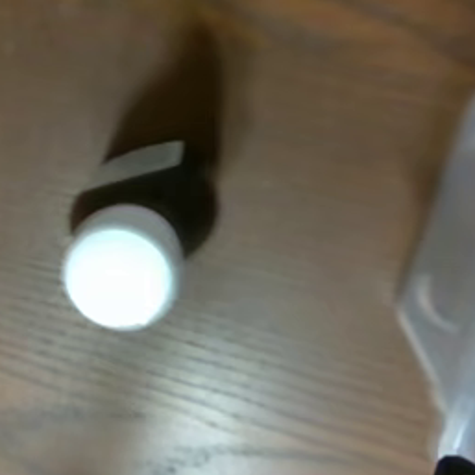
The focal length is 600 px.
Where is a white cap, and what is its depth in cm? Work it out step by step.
Pixel: (122, 259)
Opposite edges: (110, 328), (134, 206)
Size in pixels = sqrt((134 - 110)^2 + (328 - 206)^2) = 124 px
True size ≈ 3.3 cm
Depth = focal length * true size / size in pixels = 600 * 3.3 / 124 = 16.0 cm
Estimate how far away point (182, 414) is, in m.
0.300
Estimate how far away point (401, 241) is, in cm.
25.7
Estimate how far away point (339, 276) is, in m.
0.265
